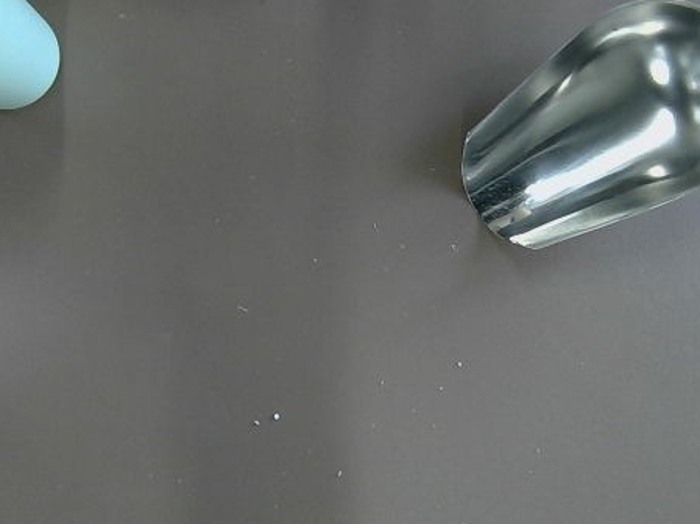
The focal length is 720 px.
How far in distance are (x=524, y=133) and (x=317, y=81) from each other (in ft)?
0.385

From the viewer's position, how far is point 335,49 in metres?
0.396

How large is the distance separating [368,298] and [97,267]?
0.490 feet

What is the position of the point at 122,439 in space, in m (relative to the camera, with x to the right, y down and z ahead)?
(-0.123, 0.096, 0.402)

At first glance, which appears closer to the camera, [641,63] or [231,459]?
[641,63]

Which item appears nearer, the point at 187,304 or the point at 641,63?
the point at 641,63

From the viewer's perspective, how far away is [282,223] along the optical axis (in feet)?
1.302

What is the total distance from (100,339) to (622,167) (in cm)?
29.2

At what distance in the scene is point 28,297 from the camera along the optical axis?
0.408 metres

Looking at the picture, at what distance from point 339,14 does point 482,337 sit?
194mm

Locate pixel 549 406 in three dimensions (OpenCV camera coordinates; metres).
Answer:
(0.107, 0.078, 0.384)

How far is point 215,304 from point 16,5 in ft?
0.575

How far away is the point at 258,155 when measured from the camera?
39.8 cm

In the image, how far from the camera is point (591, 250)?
383mm

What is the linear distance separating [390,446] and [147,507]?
0.444 feet

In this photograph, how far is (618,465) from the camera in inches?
14.99

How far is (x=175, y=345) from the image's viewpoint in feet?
1.315

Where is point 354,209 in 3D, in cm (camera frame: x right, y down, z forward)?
(0.3, -2.9, 39.4)

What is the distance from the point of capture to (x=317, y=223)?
39.5 centimetres

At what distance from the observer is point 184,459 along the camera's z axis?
39.9cm
